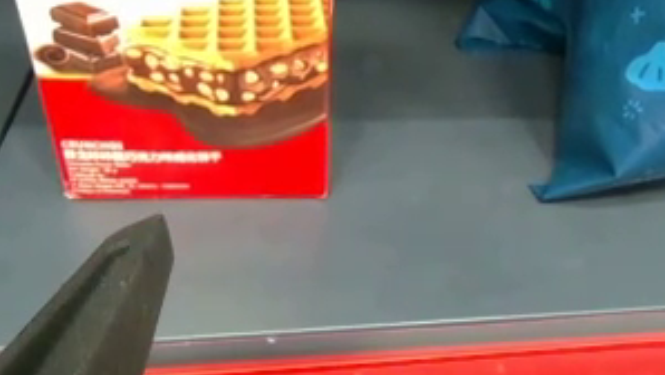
Which is at a greater distance from the camera, the spot at pixel (10, 179) or the waffle box located at (188, 18)?
Answer: the spot at pixel (10, 179)
So how much further back is the spot at pixel (413, 90) than the spot at pixel (286, 226), then?
Answer: 9.5 centimetres
Under 10 centimetres from the camera, the spot at pixel (302, 219)?
Answer: no
what depth is the spot at pixel (317, 114) at
Answer: 25.8 centimetres
How far away from the viewer does the spot at pixel (516, 18) sit?
Answer: 39.5 centimetres
depth of the spot at pixel (306, 266)
Answer: 24.5 centimetres
What is the direct line distance between the waffle box located at (188, 18) and the spot at pixel (516, 18)?
Answer: 21.5 centimetres
